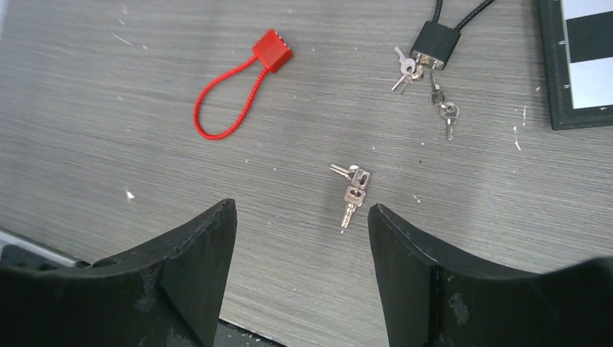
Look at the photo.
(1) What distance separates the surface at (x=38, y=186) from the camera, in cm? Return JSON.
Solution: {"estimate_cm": 43.6}
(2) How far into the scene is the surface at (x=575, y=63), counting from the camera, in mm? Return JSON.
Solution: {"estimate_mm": 240}
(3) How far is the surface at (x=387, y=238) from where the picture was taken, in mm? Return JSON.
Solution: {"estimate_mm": 114}
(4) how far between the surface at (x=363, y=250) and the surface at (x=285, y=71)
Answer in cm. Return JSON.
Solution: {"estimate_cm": 20.2}
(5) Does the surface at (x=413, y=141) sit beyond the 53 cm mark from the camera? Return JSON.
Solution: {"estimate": false}
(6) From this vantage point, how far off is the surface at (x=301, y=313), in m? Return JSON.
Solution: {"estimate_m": 0.313}
